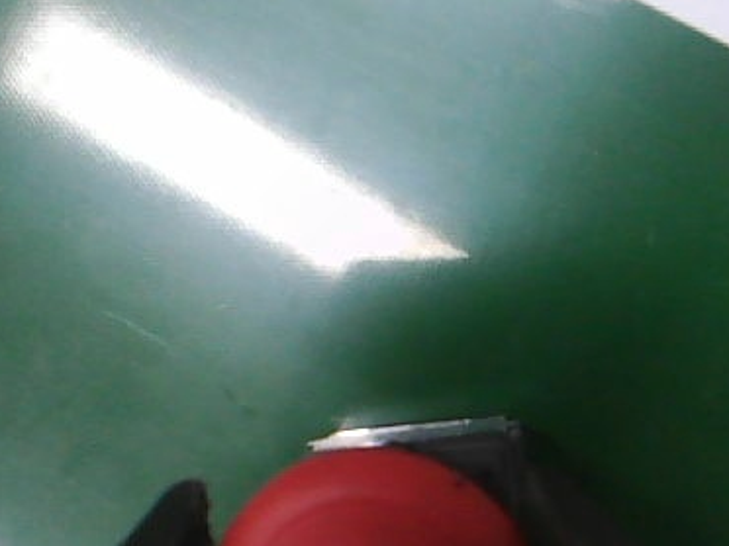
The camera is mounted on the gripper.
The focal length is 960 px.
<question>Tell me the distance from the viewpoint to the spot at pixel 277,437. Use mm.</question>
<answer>approximately 181 millimeters</answer>
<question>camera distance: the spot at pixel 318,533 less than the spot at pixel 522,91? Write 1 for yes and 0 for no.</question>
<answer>1</answer>
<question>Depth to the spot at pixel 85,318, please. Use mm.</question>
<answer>approximately 185 millimeters</answer>
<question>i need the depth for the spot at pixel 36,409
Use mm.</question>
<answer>approximately 185 millimeters</answer>
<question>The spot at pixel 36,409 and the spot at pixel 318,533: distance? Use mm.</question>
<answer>approximately 107 millimeters</answer>
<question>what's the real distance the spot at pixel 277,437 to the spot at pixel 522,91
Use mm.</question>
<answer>approximately 79 millimeters</answer>
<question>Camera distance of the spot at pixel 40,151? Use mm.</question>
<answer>approximately 186 millimeters</answer>
